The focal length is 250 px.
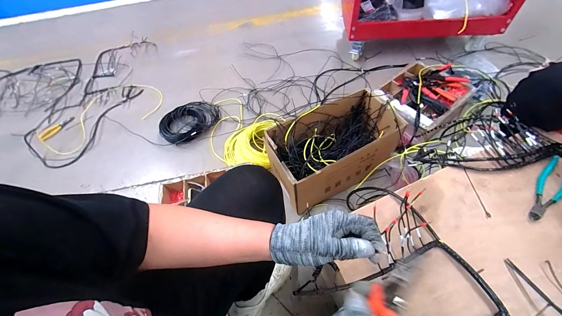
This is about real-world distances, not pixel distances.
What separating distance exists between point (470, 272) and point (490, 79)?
1035 mm

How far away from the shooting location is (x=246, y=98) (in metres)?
1.194

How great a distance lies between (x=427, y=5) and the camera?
1183 millimetres

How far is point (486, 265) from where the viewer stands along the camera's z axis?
1.544ft

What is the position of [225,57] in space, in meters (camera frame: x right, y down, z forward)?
(-0.324, -0.591, 1.443)

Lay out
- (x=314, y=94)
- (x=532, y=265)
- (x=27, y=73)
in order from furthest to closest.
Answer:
(x=27, y=73) > (x=314, y=94) > (x=532, y=265)

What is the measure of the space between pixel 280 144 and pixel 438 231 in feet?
1.569

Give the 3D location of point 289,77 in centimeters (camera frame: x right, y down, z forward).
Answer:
(4.4, -40.6, 124.3)

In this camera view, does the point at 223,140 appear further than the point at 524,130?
Yes

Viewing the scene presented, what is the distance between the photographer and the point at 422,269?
0.472 m

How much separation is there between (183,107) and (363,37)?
914 mm

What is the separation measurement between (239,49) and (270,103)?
0.524 m

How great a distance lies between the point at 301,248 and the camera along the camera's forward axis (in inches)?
11.90

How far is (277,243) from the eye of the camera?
1.045 ft

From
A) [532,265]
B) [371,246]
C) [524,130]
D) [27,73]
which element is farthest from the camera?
[27,73]

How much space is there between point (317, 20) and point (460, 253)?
4.945 feet

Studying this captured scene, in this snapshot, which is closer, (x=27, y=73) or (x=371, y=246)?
(x=371, y=246)

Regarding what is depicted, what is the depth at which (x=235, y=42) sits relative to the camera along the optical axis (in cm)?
146.2

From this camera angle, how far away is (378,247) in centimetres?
29.4

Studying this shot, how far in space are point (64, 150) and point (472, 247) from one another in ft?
4.897

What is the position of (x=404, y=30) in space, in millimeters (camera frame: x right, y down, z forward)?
(582, -600, 1159)

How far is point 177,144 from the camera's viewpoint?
3.447 feet

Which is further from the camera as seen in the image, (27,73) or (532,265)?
(27,73)
